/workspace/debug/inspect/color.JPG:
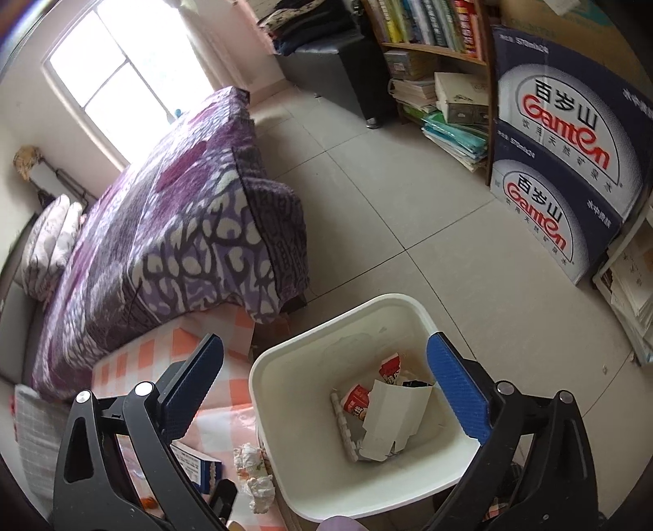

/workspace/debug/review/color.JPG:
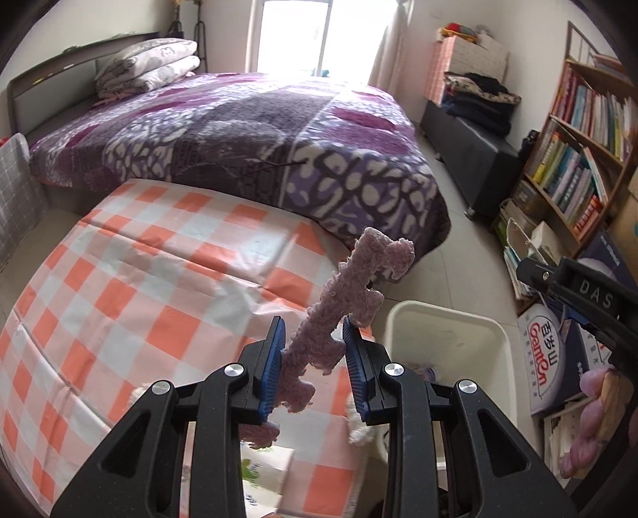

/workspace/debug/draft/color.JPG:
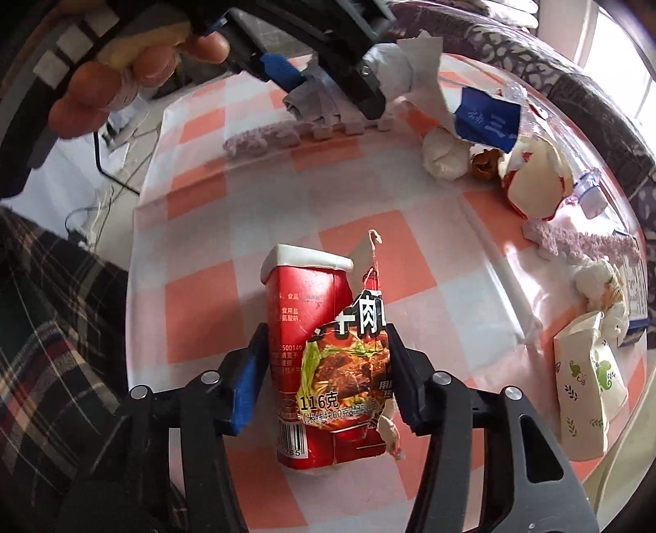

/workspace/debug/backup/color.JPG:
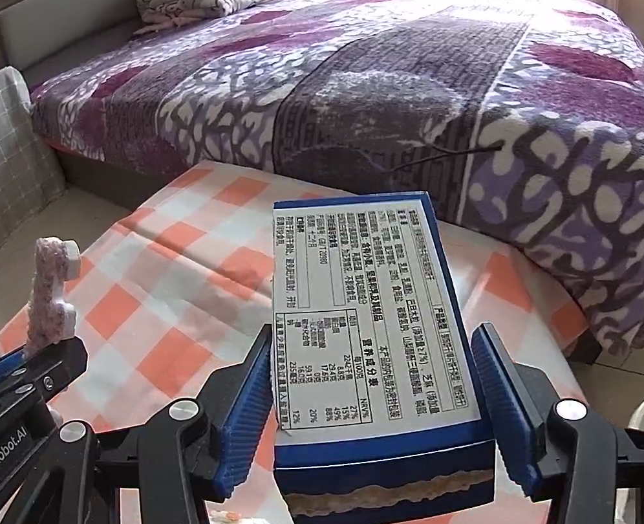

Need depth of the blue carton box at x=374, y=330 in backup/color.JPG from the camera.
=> Looks like 0.11 meters.
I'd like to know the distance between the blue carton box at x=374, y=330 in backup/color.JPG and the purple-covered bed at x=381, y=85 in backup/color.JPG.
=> My estimate is 0.43 meters.
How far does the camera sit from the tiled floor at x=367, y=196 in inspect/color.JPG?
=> 0.73 meters from the camera.
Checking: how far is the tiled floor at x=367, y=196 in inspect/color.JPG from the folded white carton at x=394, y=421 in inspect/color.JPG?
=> They're about 0.60 meters apart.
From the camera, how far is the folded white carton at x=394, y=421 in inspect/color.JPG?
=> I'd estimate 0.35 meters.
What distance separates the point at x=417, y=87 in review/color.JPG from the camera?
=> 1.65 meters or so.
